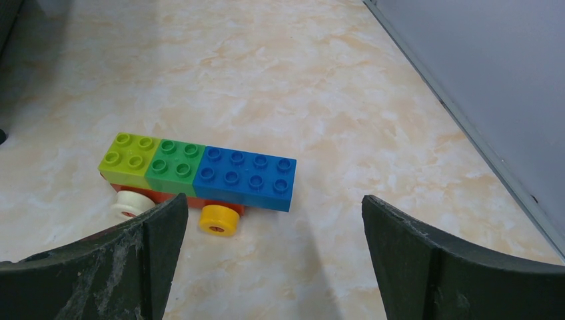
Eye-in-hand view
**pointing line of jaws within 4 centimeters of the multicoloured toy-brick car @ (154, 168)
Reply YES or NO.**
NO

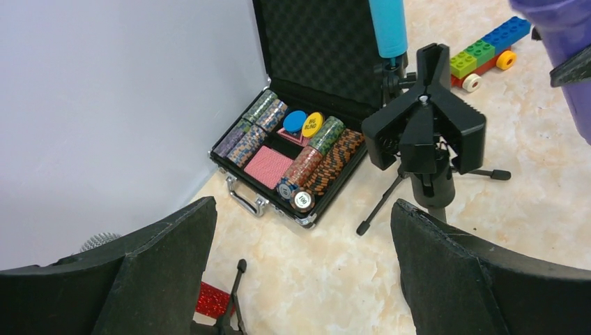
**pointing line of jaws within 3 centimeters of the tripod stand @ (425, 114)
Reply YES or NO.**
NO

